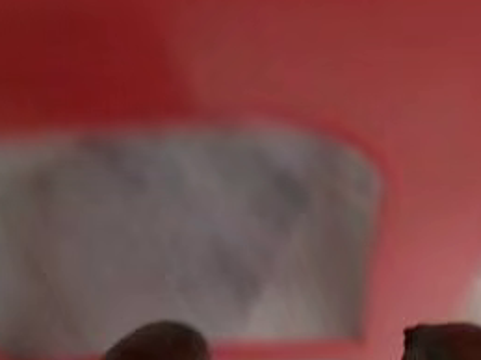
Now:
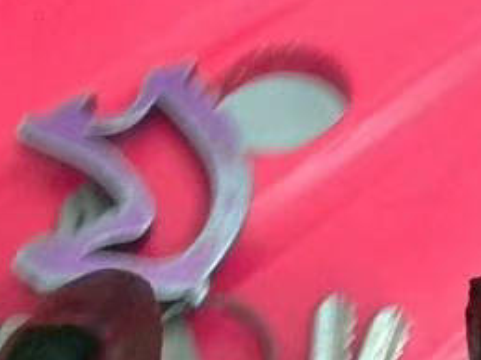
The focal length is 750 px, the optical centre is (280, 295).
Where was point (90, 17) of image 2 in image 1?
out of view
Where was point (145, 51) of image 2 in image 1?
out of view
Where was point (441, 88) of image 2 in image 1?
out of view
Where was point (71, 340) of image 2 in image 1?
on the gripper
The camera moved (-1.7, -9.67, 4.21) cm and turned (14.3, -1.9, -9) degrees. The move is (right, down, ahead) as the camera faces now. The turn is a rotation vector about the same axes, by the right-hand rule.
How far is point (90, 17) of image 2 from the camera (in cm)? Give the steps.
In image 1: out of view, so can't triangulate
Estimated depth ≈ 17.0 cm
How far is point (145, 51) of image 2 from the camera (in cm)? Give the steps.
In image 1: out of view, so can't triangulate
Estimated depth ≈ 16.6 cm
